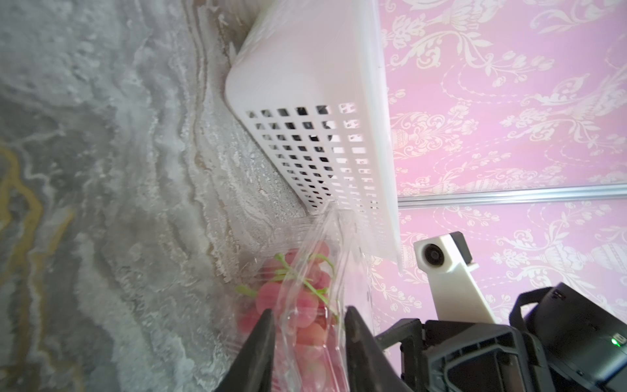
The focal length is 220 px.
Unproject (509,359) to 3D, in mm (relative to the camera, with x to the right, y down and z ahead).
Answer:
(132, 104, 146)

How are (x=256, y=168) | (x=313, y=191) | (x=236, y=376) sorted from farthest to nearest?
(x=313, y=191), (x=256, y=168), (x=236, y=376)

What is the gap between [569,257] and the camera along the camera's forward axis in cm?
64.9

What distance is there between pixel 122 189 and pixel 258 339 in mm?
83

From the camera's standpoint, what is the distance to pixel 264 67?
0.412ft

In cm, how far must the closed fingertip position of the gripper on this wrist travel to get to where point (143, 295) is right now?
7.7

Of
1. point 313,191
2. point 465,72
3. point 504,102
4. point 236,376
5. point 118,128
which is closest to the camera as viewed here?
point 236,376

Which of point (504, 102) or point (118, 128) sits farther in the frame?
point (504, 102)

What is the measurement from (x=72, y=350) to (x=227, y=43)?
18.4cm

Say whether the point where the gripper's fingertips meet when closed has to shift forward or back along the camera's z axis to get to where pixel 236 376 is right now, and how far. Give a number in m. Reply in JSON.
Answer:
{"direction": "back", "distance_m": 0.034}

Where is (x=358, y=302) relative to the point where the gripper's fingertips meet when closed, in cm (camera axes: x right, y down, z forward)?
(3.6, 3.0, 7.5)

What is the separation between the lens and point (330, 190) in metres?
0.202

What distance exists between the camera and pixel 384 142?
0.117 m

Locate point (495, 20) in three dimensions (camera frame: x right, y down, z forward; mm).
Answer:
(338, -295, 402)

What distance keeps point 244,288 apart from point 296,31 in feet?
0.497

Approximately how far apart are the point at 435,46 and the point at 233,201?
511mm

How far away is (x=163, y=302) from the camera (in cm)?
10.8

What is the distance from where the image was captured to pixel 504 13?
1.288 ft

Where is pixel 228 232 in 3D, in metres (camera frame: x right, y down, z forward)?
(-0.057, 0.026, 0.153)

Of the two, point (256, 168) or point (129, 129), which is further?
point (256, 168)

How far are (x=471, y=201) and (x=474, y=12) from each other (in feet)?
1.988

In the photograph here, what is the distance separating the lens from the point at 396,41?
451 mm

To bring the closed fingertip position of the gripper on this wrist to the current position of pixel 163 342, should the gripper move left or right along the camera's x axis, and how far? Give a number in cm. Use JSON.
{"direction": "left", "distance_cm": 7.2}

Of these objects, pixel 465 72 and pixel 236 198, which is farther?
pixel 465 72

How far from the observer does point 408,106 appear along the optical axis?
1.850ft

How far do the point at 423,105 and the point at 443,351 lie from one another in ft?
1.811

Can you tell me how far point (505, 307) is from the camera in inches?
25.33
